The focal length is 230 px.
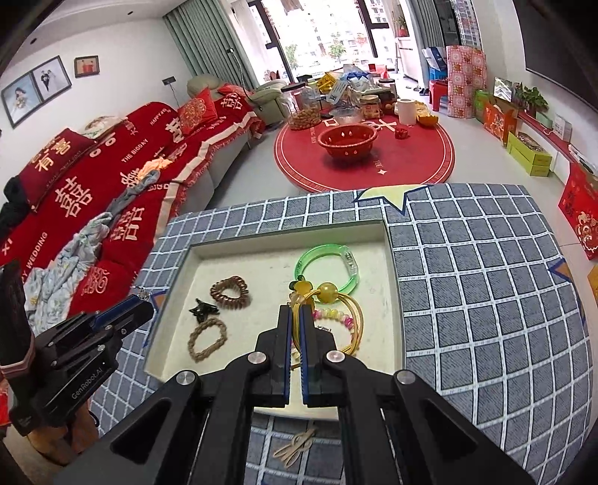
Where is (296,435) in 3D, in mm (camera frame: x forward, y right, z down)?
(164, 3, 167)

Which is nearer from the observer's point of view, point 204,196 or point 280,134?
point 280,134

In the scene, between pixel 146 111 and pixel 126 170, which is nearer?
pixel 126 170

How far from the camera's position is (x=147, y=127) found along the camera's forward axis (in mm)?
1425

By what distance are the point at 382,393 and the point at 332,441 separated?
0.494 feet

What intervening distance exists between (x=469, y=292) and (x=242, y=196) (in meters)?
1.504

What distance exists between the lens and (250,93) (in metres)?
2.158

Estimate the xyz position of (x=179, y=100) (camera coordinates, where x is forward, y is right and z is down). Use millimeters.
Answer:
(2073, -1372, -1872)

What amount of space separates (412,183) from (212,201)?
1451 millimetres

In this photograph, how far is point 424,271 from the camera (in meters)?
0.230

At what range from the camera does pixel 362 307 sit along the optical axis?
0.747 ft

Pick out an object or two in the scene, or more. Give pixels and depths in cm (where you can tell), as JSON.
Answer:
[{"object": "grey checked desk", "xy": [486, 299], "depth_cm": 18.0}, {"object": "green bangle", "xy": [329, 267]}, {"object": "coiled brown hair tie", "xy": [230, 293]}]

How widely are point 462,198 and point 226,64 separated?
3.306m

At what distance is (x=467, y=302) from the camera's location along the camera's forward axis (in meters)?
0.189

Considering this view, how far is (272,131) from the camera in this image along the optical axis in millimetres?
2235

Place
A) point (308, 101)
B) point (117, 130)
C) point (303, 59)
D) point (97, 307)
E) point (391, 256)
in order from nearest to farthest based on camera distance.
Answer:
point (391, 256), point (97, 307), point (308, 101), point (117, 130), point (303, 59)

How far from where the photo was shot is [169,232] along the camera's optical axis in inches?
18.01

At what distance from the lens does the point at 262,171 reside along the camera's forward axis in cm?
167.4
